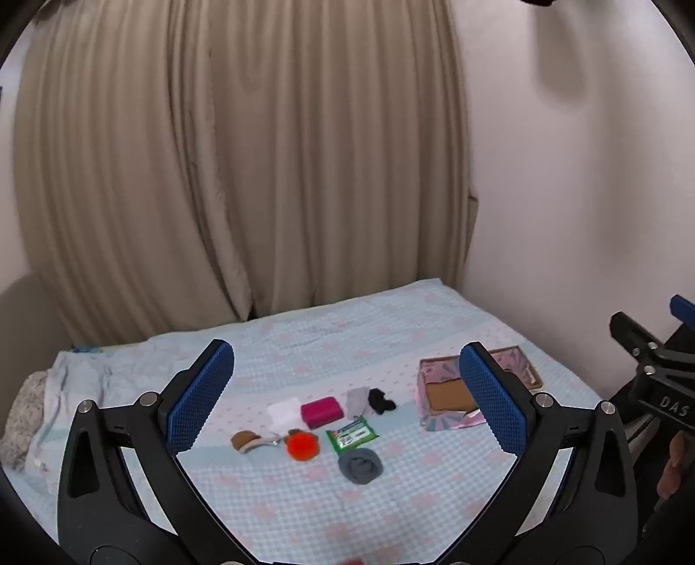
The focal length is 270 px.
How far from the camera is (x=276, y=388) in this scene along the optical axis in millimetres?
712

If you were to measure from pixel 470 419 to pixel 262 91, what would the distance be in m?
1.205

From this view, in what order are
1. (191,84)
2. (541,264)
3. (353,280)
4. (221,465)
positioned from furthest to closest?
(353,280), (541,264), (191,84), (221,465)

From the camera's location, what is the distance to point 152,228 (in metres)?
0.800

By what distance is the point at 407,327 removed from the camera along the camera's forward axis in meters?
0.930

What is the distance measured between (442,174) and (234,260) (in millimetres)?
921

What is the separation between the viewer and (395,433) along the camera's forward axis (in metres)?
0.551

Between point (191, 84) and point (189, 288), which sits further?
point (189, 288)

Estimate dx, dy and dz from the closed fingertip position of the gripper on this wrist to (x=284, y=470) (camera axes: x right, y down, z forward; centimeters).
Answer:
(-13.8, 42.1, 34.1)

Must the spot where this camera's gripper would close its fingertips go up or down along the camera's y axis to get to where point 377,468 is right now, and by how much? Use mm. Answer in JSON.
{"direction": "down", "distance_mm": 401}

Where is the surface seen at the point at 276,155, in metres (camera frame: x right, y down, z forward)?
(-0.244, -0.399, 0.863)

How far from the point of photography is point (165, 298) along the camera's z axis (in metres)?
0.875

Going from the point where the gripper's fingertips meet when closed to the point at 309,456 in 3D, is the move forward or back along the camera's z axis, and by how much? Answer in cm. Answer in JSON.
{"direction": "forward", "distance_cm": 37.1}

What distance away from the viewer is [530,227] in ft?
2.748

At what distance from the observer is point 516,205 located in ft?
2.875

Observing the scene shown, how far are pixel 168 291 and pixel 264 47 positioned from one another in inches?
39.34

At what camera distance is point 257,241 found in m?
0.994

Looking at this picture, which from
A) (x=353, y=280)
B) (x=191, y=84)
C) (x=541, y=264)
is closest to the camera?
(x=191, y=84)

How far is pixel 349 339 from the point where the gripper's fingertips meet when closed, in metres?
0.796

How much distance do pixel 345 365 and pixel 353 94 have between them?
0.942 meters

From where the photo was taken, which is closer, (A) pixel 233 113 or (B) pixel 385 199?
(A) pixel 233 113

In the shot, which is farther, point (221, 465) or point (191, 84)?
point (191, 84)

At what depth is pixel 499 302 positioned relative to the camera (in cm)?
108.5

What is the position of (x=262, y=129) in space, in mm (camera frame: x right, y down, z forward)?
(-300, -500, 841)

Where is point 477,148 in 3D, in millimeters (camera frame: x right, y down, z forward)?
(566, -517, 976)

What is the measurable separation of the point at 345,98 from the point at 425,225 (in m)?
0.674

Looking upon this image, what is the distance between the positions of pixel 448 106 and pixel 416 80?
0.632 ft
